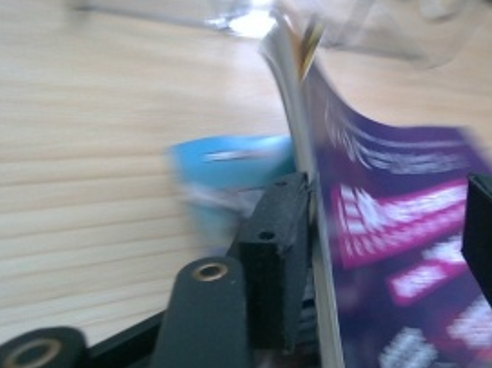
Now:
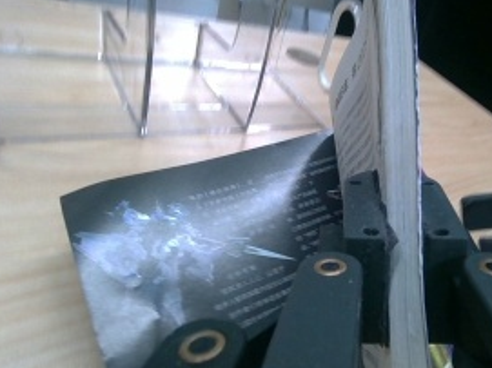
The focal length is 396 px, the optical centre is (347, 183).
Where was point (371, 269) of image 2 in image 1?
on the gripper
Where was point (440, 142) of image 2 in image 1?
out of view
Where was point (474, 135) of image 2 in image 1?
out of view
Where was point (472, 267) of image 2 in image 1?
on the gripper
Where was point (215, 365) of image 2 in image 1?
on the gripper
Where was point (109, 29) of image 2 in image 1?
out of view
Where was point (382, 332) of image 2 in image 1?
on the gripper
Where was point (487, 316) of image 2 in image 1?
on the gripper
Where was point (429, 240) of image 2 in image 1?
on the gripper
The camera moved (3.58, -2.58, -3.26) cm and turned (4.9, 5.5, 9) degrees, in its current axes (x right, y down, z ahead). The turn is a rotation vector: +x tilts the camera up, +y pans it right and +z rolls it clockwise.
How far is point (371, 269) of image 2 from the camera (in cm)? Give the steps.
In image 1: it moves with the camera, so can't triangulate
Depth ≈ 7.7 cm
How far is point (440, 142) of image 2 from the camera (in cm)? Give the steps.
In image 1: out of view, so can't triangulate
Depth ≈ 44.8 cm
